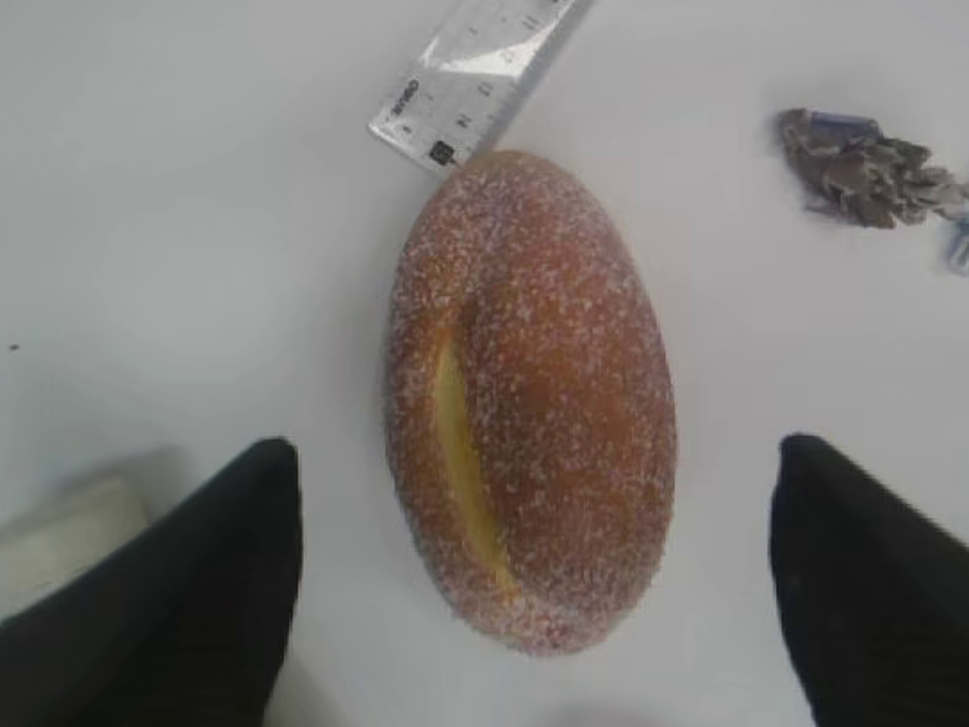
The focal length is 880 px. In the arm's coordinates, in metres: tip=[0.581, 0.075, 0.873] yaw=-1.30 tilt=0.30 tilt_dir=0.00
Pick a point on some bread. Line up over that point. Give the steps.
Bread: pixel (530, 422)
Where the gripper would land: (514, 414)
Offset right in the image ≈ 0.004 m
Offset up in the image ≈ -0.001 m
Image right, in the arm's axes = (cos(yaw), sin(yaw)) = (cos(-1.30), sin(-1.30)) = (0.267, -0.964)
Image up, in the arm's axes = (-sin(yaw), cos(yaw)) = (0.964, 0.267)
Move = offset right × image right + offset up × image up = 0.004 × (0.267, -0.964) + (-0.001) × (0.964, 0.267) = (0.000, -0.004) m
Target = tip + move = (0.581, 0.075) + (0.000, -0.004) = (0.581, 0.071) m
Distance to move = √(0.000² + (-0.004)²) = 0.004 m
Lined up before moving (within 0.02 m)? 0.004 < 0.02, so yes
